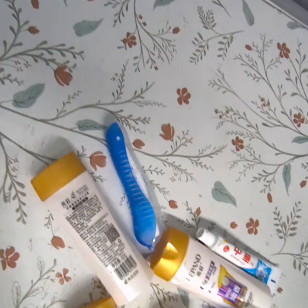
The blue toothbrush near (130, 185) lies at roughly 10.5 in from the camera.
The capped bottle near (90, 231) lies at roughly 9.0 in from the camera.
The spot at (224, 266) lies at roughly 10.8 in from the camera.
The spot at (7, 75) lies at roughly 9.9 in from the camera.
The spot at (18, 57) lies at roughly 10.2 in from the camera.
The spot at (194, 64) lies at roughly 13.1 in from the camera.
